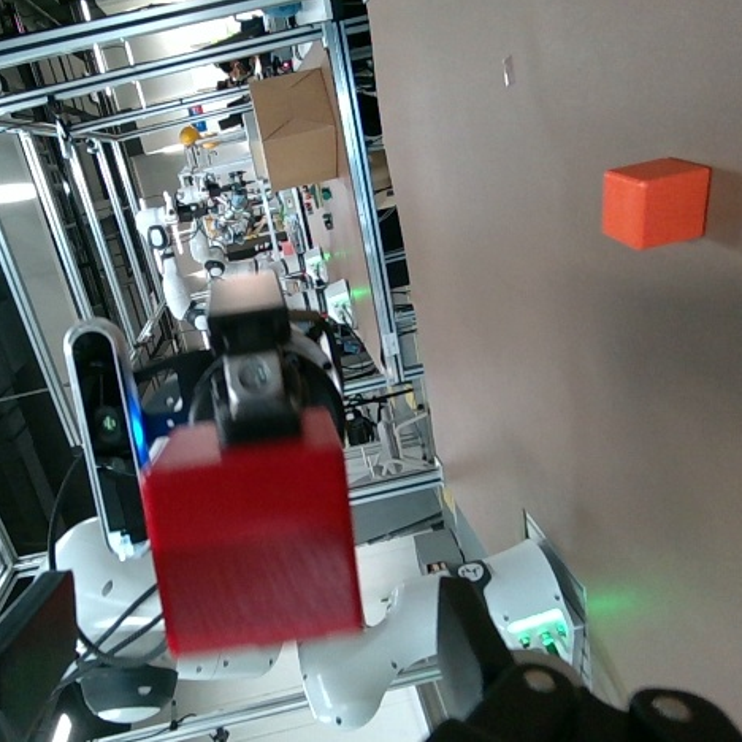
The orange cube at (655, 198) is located 39 centimetres from the end effector's fingertips.
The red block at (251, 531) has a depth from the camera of 16 centimetres.
